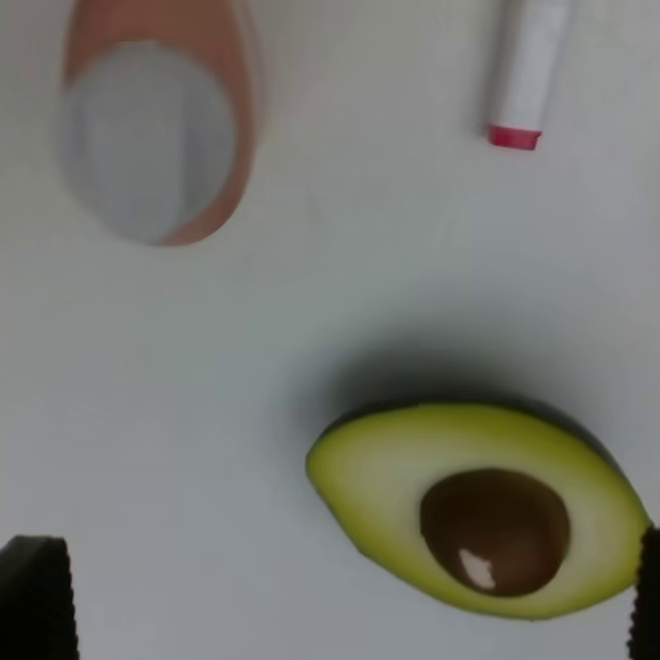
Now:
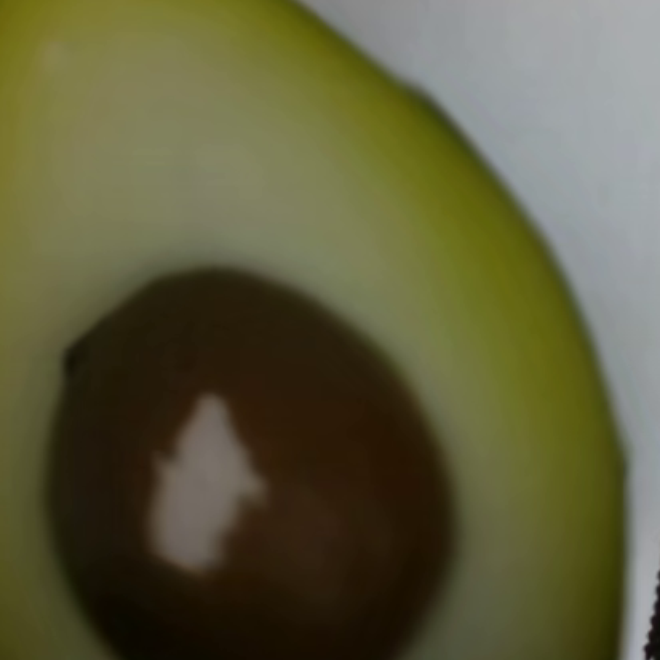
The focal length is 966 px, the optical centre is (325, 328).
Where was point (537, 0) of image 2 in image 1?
[553, 212]
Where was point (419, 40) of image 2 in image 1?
[502, 226]
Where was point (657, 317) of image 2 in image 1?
[603, 349]
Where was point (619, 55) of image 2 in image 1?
[588, 235]
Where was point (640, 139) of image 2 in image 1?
[597, 270]
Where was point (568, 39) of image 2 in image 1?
[566, 227]
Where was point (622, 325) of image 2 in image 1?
[587, 352]
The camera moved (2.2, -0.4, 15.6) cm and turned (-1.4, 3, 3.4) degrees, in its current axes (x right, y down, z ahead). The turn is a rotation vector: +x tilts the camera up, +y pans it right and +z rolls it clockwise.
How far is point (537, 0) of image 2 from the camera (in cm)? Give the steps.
In image 1: (553, 212)
Lens distortion: small
Corrected for the turn = (553, 212) rotated by (1.4, -3, -3.4) degrees = (493, 178)
Disparity in y = 178 - 0 = 178 px
Pixels from centre = 178 - 328 = -150 px
Depth = (focal length * move down - pixels from centre * move ahead) / disparity = (966 * (-0.4) - (-150) * 15.6) / 178 = (-386.4 - (-2340)) / 178 = 1953.6 / 178 = 11.0 cm
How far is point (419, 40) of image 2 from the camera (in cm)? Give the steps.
In image 1: (502, 226)
Lens distortion: small
Corrected for the turn = (502, 226) rotated by (1.4, -3, -3.4) degrees = (444, 194)
Disparity in y = 194 - 40 = 154 px
Pixels from centre = 194 - 328 = -134 px
Depth = (focal length * move down - pixels from centre * move ahead) / disparity = (966 * (-0.4) - (-134) * 15.6) / 154 = (-386.4 - (-2090.4)) / 154 = 1704 / 154 = 11.1 cm
